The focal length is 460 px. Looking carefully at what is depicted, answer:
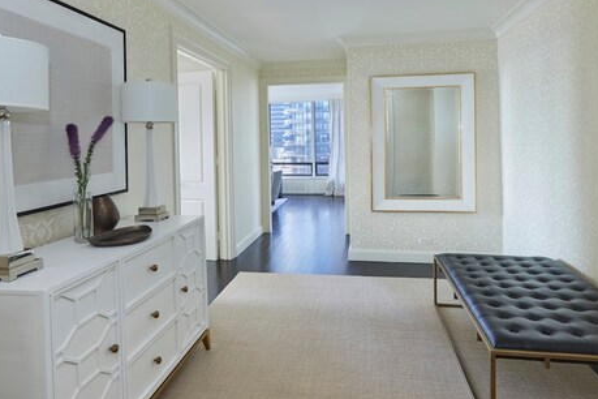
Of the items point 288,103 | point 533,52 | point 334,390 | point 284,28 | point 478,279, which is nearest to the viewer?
point 334,390

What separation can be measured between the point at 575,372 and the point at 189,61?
14.3ft

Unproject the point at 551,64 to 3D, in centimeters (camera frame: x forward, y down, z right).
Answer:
(332, -97, 182)

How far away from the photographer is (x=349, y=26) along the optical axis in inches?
173

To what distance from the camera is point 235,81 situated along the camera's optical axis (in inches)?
205

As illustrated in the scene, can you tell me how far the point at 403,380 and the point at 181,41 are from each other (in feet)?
9.75

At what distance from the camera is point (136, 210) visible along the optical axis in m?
2.99

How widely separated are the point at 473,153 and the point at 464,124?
0.31 meters

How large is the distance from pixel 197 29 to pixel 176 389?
3.00 m

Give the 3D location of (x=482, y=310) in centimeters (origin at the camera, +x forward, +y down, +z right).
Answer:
(230, 56, 92)

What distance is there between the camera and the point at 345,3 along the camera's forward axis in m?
3.69

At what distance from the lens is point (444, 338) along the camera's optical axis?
3.01 metres

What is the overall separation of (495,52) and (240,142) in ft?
9.58

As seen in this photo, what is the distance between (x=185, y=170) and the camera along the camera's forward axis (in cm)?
507

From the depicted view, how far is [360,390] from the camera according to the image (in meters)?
2.39

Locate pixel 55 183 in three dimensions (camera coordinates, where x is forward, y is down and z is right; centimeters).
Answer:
(219, -8, -116)

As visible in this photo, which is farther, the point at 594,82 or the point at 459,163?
the point at 459,163

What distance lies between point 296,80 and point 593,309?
475cm

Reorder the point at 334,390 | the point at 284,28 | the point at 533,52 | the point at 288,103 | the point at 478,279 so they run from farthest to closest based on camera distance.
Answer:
the point at 288,103 → the point at 284,28 → the point at 533,52 → the point at 478,279 → the point at 334,390

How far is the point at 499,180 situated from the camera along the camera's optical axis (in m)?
4.79

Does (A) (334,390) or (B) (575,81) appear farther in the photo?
(B) (575,81)

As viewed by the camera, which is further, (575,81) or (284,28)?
(284,28)

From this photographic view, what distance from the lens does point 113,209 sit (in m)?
2.32
